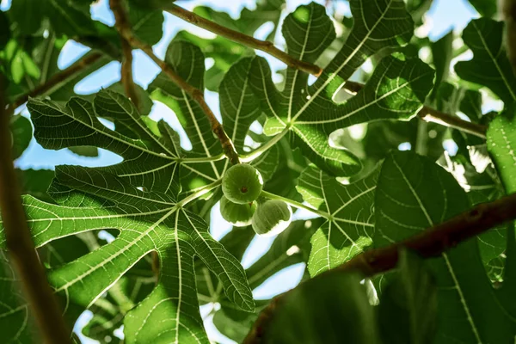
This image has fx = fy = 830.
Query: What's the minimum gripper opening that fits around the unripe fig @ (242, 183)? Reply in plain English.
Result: 3.4 centimetres, roughly.
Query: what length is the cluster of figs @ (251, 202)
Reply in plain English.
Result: Around 6.8 centimetres long.
